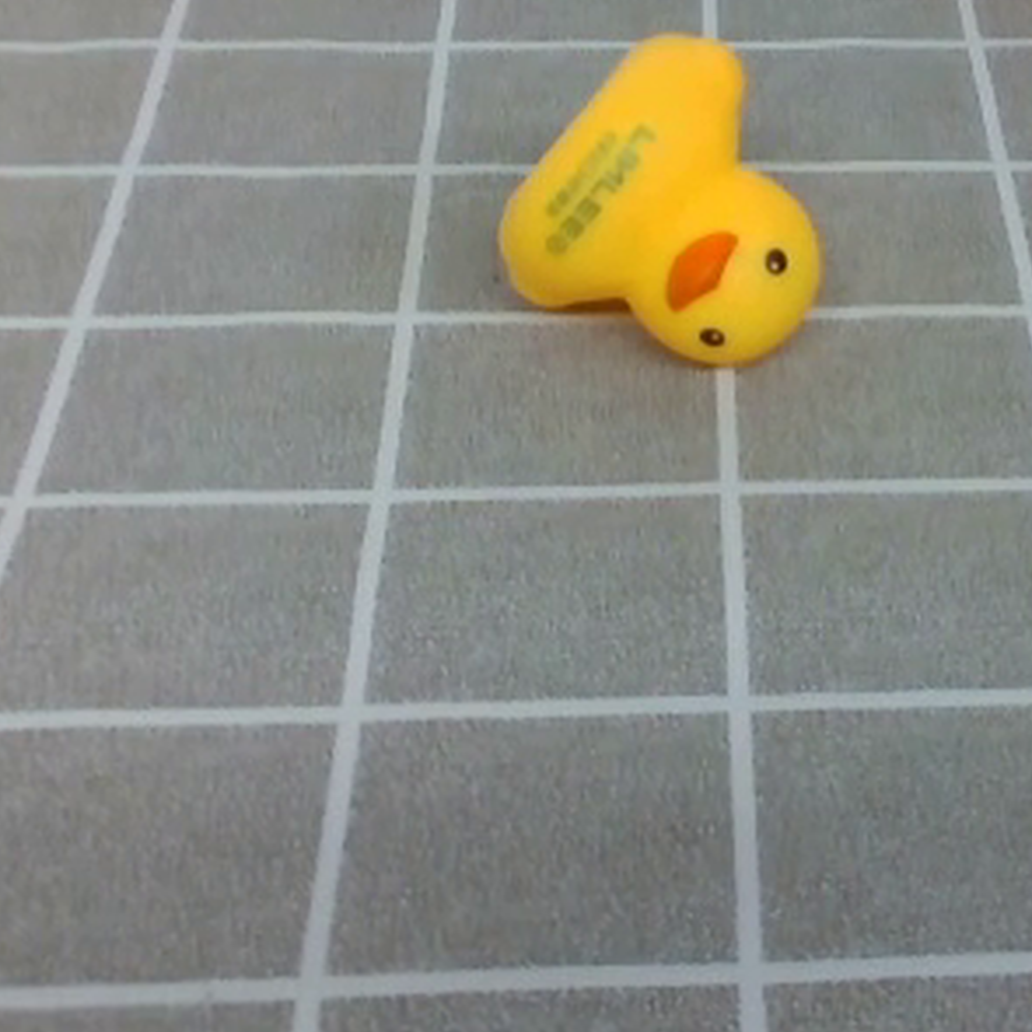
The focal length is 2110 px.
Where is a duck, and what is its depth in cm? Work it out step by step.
Pixel: (645, 211)
Edge pixels: (569, 127), (807, 317)
Size in the image = √((807 − 569)² + (317 − 127)²) = 305 px
True size ≈ 4.4 cm
Depth = focal length × true size ÷ size in the image = 2110 × 4.4 ÷ 305 = 30.4 cm
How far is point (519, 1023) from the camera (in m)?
0.234
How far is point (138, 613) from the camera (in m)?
0.280
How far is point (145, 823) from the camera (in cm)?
25.4
